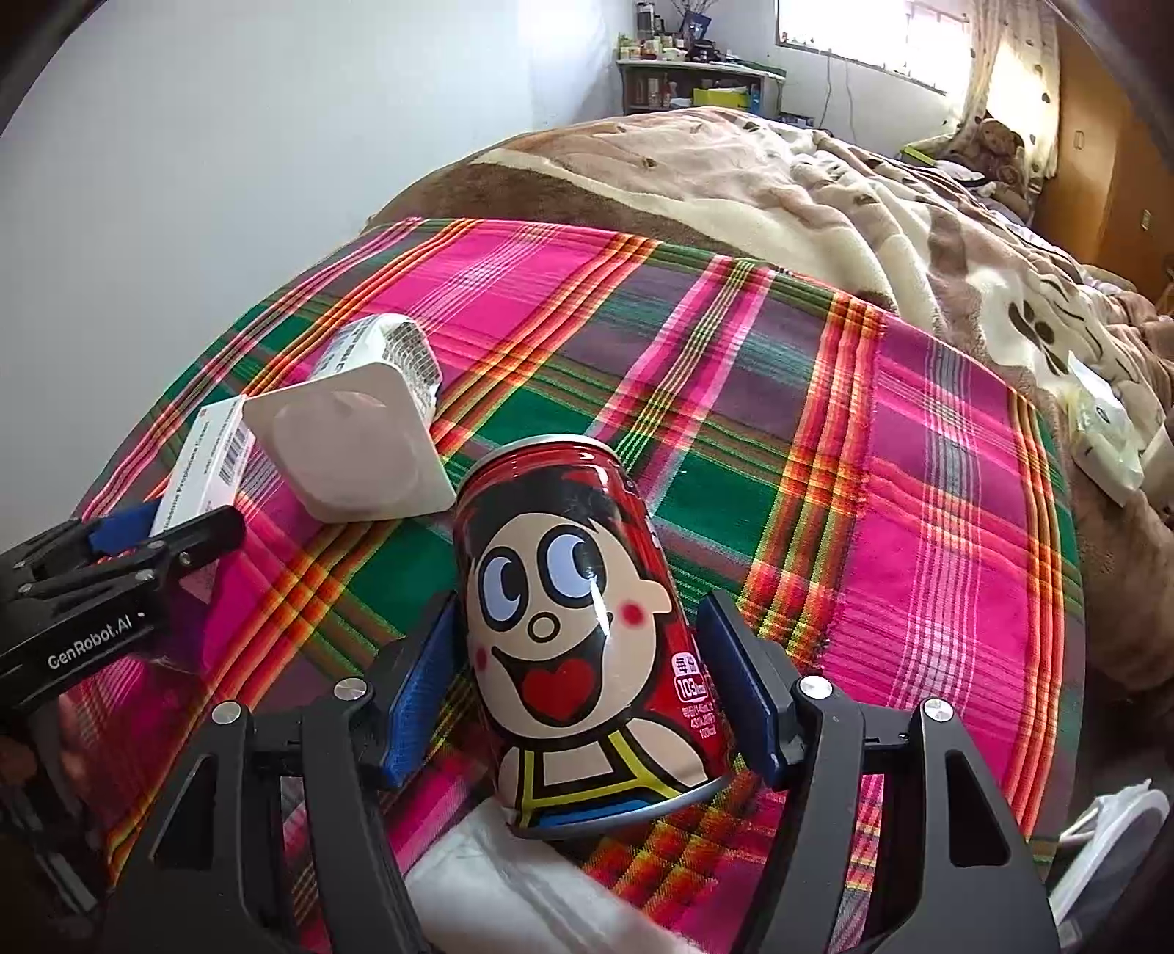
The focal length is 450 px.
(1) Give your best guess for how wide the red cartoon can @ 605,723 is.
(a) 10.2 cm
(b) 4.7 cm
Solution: b
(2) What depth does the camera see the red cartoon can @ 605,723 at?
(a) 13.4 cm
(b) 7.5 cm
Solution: b
